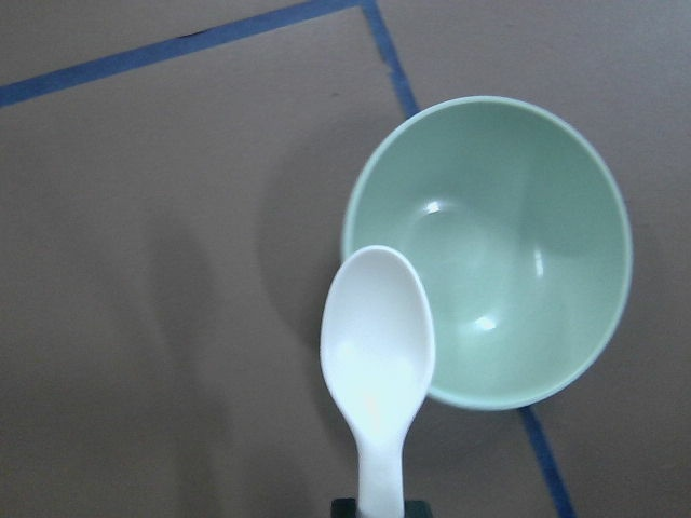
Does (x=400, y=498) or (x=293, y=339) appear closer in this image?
(x=400, y=498)

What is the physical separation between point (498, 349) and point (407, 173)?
10.2cm

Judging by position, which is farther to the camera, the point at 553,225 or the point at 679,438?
the point at 679,438

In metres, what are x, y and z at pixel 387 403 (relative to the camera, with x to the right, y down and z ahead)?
(0.013, 0.044, 0.155)

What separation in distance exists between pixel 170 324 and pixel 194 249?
0.039 metres

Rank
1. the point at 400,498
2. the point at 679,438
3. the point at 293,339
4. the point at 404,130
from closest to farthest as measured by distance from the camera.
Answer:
the point at 400,498 → the point at 404,130 → the point at 293,339 → the point at 679,438

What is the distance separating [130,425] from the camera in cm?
23.8

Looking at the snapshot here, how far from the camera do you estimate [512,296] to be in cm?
27.2

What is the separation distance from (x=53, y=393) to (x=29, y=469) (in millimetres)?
35

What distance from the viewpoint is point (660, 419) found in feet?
0.982

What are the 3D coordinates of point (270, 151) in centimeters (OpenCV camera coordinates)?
(-4.0, -5.8, 26.6)

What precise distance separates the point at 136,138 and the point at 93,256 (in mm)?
63

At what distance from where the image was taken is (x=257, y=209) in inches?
10.27

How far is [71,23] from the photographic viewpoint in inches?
9.94

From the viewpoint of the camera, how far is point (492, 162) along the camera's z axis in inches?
10.35

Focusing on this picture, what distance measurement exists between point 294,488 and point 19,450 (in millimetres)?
128

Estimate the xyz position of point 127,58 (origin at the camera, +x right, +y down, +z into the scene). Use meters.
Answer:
(-0.111, -0.104, 0.256)

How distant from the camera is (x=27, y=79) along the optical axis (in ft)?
0.805

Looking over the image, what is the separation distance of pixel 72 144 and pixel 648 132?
334 mm

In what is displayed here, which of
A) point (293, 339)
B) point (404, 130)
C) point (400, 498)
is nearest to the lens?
point (400, 498)

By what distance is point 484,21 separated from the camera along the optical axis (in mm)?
302

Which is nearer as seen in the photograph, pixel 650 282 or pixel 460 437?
pixel 460 437

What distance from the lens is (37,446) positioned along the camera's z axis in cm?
22.9
